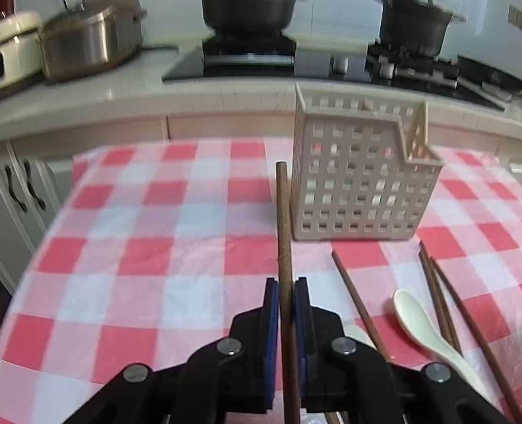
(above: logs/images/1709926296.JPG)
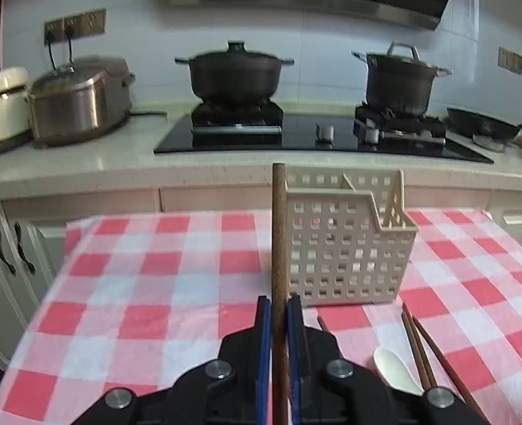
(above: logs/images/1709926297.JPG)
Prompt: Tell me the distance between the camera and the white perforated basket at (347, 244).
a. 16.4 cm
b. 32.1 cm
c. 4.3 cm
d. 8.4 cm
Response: b. 32.1 cm

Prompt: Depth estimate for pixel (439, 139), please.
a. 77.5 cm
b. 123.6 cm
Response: a. 77.5 cm

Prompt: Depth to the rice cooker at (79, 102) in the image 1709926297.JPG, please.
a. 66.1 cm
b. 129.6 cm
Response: a. 66.1 cm

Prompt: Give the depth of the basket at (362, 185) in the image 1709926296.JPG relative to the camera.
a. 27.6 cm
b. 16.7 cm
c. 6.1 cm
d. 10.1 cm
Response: a. 27.6 cm

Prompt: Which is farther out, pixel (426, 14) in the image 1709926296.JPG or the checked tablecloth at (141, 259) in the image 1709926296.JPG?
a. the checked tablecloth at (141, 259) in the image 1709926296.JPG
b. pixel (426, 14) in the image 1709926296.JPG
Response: b. pixel (426, 14) in the image 1709926296.JPG

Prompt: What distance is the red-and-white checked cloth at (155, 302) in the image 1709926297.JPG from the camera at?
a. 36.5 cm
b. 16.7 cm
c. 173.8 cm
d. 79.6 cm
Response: a. 36.5 cm

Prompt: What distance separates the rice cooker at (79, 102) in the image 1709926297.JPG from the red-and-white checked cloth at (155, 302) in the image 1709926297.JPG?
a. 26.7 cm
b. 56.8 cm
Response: b. 56.8 cm

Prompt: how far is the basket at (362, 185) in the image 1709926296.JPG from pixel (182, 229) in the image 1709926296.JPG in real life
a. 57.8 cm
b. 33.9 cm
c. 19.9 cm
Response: c. 19.9 cm

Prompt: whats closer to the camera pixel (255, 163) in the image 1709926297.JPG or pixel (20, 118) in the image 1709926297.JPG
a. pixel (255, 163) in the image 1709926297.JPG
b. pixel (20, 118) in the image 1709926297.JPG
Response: a. pixel (255, 163) in the image 1709926297.JPG

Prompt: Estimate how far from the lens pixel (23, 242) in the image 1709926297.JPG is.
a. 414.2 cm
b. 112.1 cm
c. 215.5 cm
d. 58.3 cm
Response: d. 58.3 cm

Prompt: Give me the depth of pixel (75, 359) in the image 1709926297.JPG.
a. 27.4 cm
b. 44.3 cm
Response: a. 27.4 cm

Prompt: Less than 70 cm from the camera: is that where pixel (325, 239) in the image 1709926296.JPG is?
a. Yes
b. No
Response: a. Yes

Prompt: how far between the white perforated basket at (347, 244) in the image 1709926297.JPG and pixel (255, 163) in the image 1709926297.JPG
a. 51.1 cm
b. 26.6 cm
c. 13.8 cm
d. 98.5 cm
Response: b. 26.6 cm

